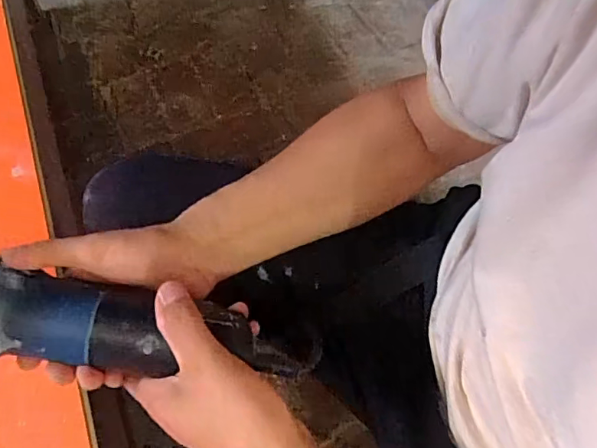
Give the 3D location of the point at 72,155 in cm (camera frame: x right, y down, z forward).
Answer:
(-55.1, -16.7, 111.0)

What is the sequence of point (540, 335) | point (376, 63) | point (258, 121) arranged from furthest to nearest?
point (376, 63) > point (258, 121) > point (540, 335)

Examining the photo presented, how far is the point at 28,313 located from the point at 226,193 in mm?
172

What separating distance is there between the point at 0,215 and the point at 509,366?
524mm

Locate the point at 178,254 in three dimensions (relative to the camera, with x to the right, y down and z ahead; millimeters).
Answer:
(-94, 23, 370)

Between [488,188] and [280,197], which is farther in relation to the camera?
[280,197]

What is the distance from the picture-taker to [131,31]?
1.35 meters

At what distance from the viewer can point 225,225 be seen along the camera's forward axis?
385 millimetres

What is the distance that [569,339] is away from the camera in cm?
28.1

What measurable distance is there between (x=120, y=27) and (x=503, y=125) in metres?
1.30

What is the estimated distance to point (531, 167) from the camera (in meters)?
0.28

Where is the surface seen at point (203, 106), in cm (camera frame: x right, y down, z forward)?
(-25.8, -31.8, 126.9)

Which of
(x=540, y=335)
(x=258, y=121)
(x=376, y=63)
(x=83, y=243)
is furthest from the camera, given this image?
(x=376, y=63)

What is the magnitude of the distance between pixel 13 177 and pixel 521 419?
1.837 ft

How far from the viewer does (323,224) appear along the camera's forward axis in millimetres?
423

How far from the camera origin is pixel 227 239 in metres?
0.39

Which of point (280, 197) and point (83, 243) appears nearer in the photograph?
point (83, 243)

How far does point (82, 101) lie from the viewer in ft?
3.86

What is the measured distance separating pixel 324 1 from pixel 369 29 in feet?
0.54

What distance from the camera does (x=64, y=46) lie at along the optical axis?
1235 mm

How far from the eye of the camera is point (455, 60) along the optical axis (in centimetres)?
33.3

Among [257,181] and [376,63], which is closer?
[257,181]

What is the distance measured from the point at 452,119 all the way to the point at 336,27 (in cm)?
110.6
